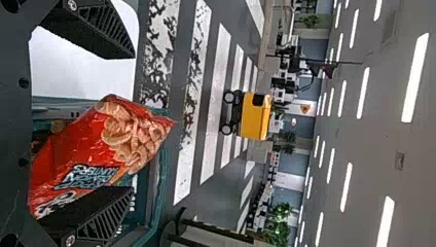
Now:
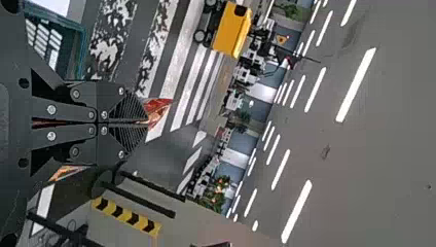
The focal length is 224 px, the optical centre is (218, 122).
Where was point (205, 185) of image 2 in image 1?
[264, 216]
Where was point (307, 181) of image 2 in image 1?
[387, 198]
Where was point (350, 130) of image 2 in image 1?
[423, 130]
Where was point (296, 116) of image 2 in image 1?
[348, 125]
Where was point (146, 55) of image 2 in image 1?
[187, 101]
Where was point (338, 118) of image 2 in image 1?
[404, 119]
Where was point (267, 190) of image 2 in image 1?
[336, 213]
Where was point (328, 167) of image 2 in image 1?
[409, 177]
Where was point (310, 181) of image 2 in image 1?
[390, 198]
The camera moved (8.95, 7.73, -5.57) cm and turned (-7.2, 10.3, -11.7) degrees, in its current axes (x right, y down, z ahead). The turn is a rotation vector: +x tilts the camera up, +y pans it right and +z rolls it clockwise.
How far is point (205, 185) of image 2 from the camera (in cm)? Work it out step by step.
In image 1: (264, 216)
Lens distortion: small
Without the rotation = (264, 216) rotated by (7.2, -10.3, 11.7) degrees = (206, 186)
Parallax in x = 206 - 205 = 1 px, too small to triangulate
Estimated depth ≈ 963.4 cm
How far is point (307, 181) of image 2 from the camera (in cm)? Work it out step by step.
In image 1: (387, 198)
Lens distortion: small
Without the rotation = (387, 198) rotated by (7.2, -10.3, 11.7) degrees = (313, 186)
Parallax in x = 313 - 307 = 6 px, too small to triangulate
Estimated depth ≈ 401.1 cm
